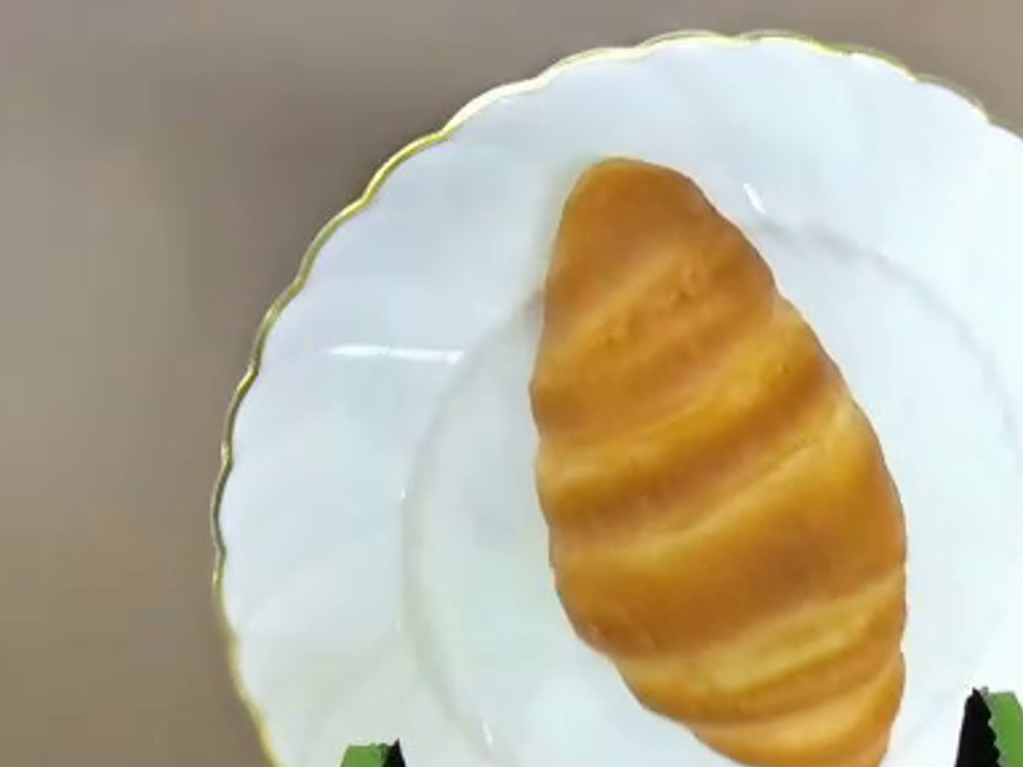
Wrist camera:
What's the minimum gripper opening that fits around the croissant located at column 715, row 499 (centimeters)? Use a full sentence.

To grasp the croissant located at column 715, row 499, the gripper must open about 6.6 cm.

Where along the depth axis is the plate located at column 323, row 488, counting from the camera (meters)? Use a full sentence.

Along the camera's viewing axis, the plate located at column 323, row 488 is 0.190 m out.

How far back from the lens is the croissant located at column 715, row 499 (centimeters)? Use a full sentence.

Seen from the camera, the croissant located at column 715, row 499 lies at a depth of 16.8 cm.

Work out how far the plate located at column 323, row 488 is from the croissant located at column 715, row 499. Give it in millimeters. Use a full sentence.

A straight line from the plate located at column 323, row 488 to the croissant located at column 715, row 499 would be 79 mm long.

